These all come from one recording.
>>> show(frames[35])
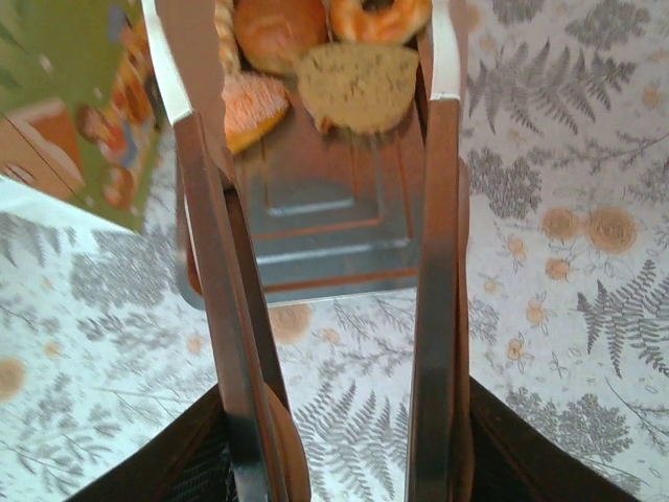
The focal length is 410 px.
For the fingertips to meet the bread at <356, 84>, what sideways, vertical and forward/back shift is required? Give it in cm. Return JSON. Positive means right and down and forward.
{"right_cm": 1.6, "down_cm": -4.3, "forward_cm": 33.8}
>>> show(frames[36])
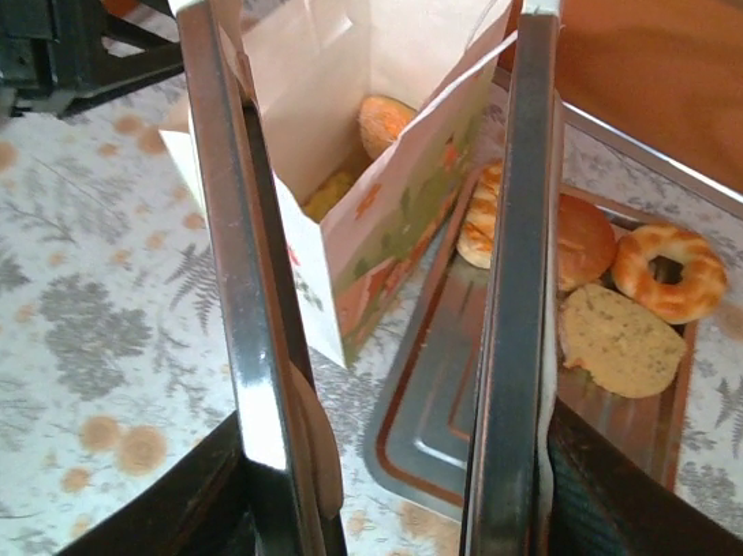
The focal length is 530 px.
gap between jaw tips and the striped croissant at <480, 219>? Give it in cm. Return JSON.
{"estimate_cm": 43.0}
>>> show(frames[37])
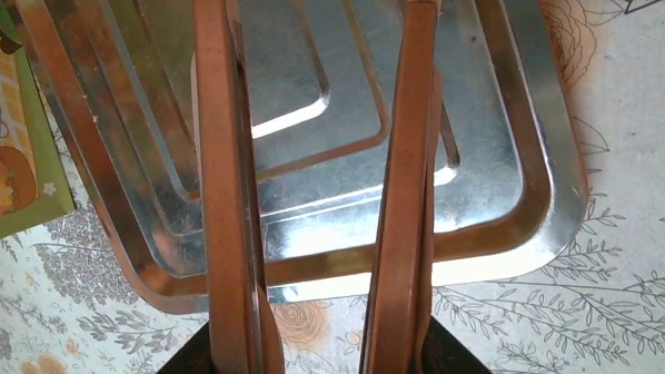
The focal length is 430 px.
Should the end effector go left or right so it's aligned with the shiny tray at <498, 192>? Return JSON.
{"estimate": "right"}
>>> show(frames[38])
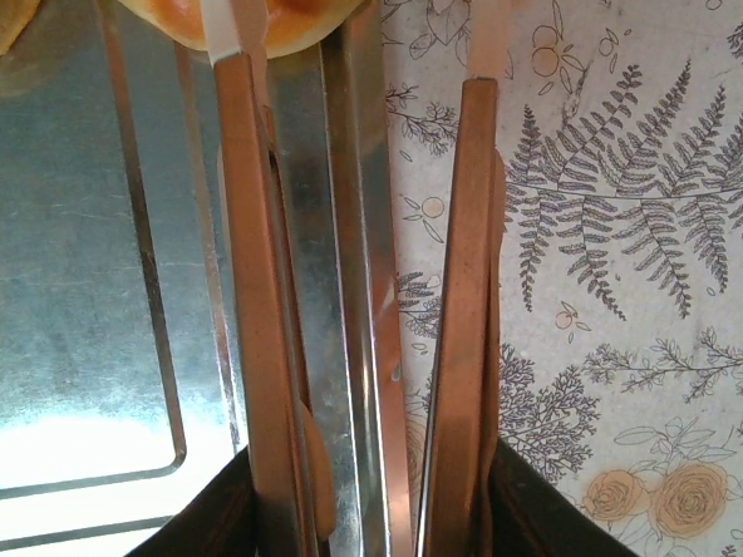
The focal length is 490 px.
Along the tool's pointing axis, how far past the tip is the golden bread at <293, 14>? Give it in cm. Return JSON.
{"estimate_cm": 9.3}
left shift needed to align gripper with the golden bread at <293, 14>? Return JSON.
{"estimate": true}
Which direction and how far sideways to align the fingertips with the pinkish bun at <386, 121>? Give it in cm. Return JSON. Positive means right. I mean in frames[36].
{"right_cm": -0.5}
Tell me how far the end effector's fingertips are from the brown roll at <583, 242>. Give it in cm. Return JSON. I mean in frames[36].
{"estimate_cm": 44.8}
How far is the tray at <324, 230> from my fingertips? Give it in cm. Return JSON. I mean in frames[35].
{"estimate_cm": 28.5}
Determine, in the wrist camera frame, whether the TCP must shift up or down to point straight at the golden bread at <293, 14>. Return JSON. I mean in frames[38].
{"estimate": "up"}
